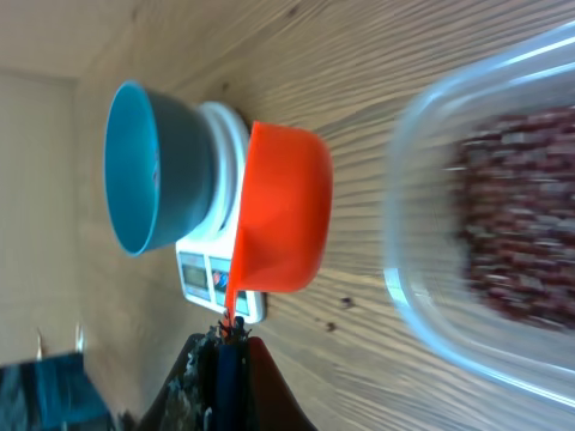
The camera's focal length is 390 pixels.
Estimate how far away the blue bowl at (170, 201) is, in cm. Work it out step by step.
Physical size: about 13.3 cm
Opposite edges: (158, 93), (158, 247)
Size in the image = 247 - 93 = 154 px
Depth = focal length * physical size / size in the image = 390 * 13.3 / 154 = 33.7 cm
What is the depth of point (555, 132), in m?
0.15
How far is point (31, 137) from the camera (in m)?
1.00
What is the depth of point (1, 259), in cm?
99.4
